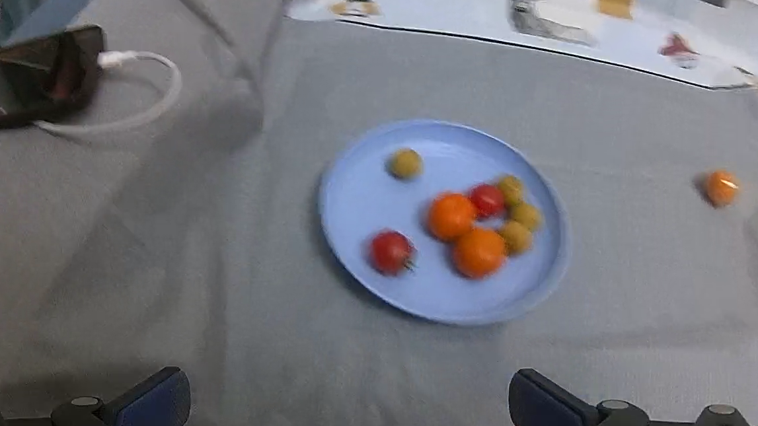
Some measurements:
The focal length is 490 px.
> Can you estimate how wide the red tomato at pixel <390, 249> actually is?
about 3.0 centimeters
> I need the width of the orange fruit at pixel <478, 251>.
about 4.0 centimeters
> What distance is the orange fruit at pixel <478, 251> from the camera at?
about 34.2 centimeters
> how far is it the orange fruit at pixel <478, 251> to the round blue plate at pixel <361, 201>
about 10.2 centimeters
